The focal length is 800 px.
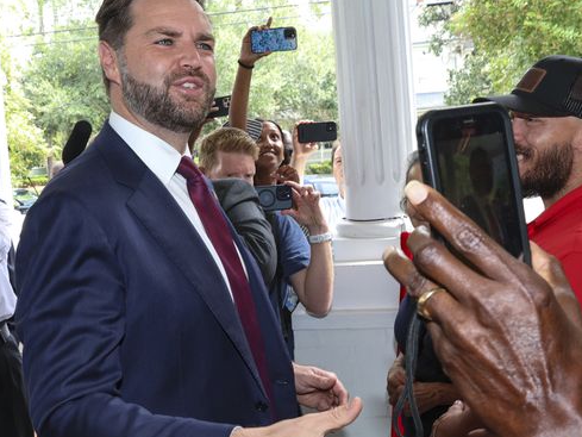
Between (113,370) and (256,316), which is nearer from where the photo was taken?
(113,370)

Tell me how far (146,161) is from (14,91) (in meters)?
14.9

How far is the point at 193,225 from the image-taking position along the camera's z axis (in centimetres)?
159

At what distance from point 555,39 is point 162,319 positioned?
7.06 m

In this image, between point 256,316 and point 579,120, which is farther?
point 579,120

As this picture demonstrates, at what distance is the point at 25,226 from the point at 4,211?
1.97 meters

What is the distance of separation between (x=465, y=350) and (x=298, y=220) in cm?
254

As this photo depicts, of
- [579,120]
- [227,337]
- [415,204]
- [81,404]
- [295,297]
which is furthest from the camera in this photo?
[295,297]

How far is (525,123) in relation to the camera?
7.25 feet

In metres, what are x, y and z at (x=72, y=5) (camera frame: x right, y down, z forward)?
(-4.39, -4.27, 16.66)

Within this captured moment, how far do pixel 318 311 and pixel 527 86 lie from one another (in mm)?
1411

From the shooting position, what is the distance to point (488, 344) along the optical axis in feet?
2.26

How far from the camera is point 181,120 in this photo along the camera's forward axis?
1.72 metres

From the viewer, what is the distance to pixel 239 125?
3772 millimetres

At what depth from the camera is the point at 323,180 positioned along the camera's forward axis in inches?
473

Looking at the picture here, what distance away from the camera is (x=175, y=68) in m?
1.77

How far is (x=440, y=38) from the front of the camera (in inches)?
382

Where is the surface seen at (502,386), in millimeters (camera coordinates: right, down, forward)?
(186, 147, 690)

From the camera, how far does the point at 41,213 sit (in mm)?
1430

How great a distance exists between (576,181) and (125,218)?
1.28 m

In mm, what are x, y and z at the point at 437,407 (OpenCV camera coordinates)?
(424, 549, 2287)

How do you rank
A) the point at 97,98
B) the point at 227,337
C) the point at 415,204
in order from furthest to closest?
1. the point at 97,98
2. the point at 227,337
3. the point at 415,204

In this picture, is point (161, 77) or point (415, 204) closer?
point (415, 204)
